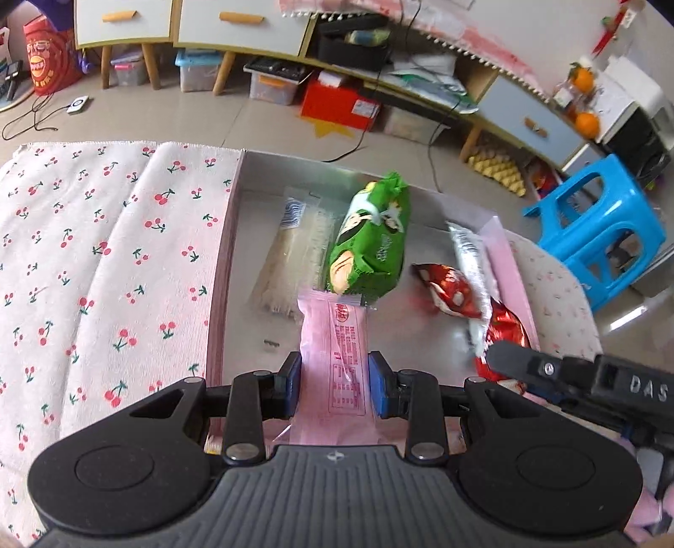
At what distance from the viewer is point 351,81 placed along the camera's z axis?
30.99 inches

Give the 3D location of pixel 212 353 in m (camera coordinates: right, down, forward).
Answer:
(-0.062, 0.034, 0.150)

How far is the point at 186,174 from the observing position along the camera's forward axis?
0.24m

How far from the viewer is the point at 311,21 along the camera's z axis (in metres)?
0.59

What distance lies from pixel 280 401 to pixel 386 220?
0.15m

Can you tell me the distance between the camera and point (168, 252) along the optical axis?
0.20 metres

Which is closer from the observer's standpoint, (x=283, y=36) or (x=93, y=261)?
(x=93, y=261)

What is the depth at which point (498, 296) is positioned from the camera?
25.6 cm

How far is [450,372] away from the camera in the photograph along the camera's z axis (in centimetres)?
23.4

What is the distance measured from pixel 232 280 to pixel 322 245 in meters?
0.07

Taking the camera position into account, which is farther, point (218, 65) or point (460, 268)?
point (218, 65)

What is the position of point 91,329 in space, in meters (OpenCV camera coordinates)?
(-0.162, 0.028, 0.161)

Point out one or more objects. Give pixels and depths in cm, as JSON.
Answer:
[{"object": "white wrapped bar", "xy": [470, 261], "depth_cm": 26.2}, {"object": "blue plastic stool", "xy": [598, 228], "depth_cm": 64.3}, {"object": "small red packet", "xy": [447, 291], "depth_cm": 22.1}, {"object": "green snack bag", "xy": [371, 240], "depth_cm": 19.6}, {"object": "pink snack packet", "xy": [341, 358], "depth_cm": 14.5}, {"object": "pale wafer pack", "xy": [291, 257], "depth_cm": 20.8}]

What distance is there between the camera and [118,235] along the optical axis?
19.6 cm

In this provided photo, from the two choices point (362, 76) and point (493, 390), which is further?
point (362, 76)

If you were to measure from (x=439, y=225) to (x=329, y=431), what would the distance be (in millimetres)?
239

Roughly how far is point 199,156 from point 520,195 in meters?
1.20

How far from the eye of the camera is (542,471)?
0.04m
